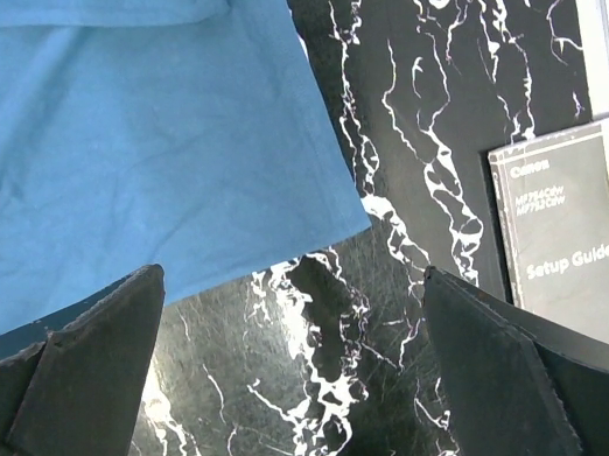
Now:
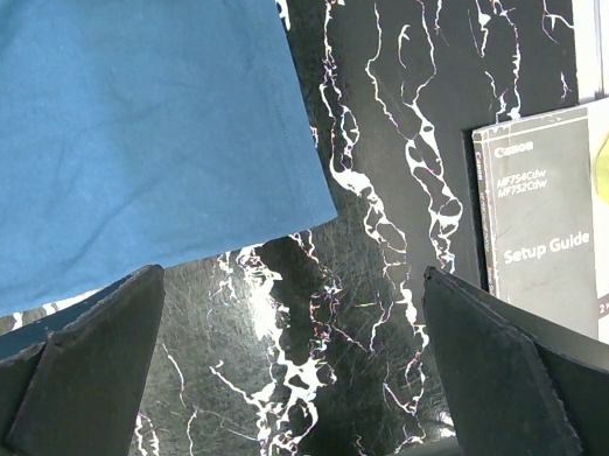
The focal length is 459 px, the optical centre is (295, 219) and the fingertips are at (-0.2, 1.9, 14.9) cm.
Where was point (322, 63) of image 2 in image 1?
[341, 98]
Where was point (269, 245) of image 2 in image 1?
[299, 268]
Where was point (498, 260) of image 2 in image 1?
[521, 275]
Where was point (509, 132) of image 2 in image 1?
[524, 152]
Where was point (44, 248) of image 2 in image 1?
[106, 276]
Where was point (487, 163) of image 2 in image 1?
[504, 183]
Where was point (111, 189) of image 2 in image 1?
[161, 217]
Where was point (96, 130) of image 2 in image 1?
[144, 164]
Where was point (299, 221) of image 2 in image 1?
[335, 232]
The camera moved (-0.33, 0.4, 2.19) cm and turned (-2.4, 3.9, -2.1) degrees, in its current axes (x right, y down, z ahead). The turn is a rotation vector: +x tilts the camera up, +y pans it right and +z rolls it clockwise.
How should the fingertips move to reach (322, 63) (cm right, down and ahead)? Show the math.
Same point in image 1: (341, 98)
Lens distortion: small, but there's too little parallax to triangulate reliably
Depth ~ 30.3 cm
Right of the camera = (x - centre x) * depth / focal length = (322 - 295) * 30.3 / 459 = 1.8 cm
Down from the camera = (y - centre y) * depth / focal length = (63 - 219) * 30.3 / 459 = -10.3 cm
Offset = (right, down, depth) - fingertips = (1.8, -10.3, 30.3) - (-0.2, 1.9, 14.9) = (2.0, -12.2, 15.4) cm
Between the fingers? no
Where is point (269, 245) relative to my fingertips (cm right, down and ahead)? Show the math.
Same point in image 1: (299, 268)
Lens distortion: small
With the camera's turn undone = (299, 268) rotated by (2.4, -3.9, 2.1) degrees = (266, 248)
Parallax in x = 266 - 269 = -3 px, too small to triangulate
Depth ~ 32.5 cm
Right of the camera = (x - centre x) * depth / focal length = (269 - 295) * 32.5 / 459 = -1.8 cm
Down from the camera = (y - centre y) * depth / focal length = (245 - 219) * 32.5 / 459 = 1.8 cm
Offset = (right, down, depth) - fingertips = (-1.8, 1.8, 32.5) - (-0.2, 1.9, 14.9) = (-1.6, -0.1, 17.6) cm
Between the fingers? no
